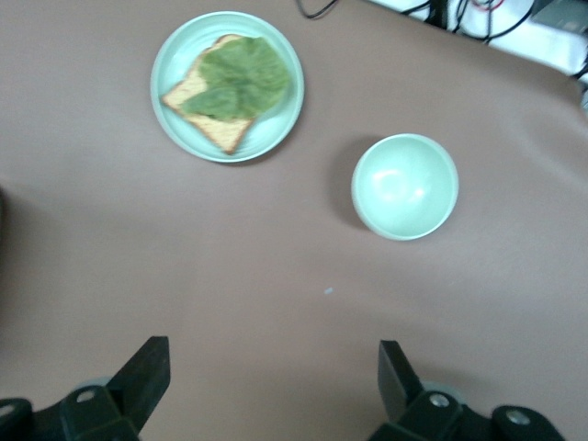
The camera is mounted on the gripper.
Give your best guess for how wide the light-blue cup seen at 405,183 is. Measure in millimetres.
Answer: 139 millimetres.
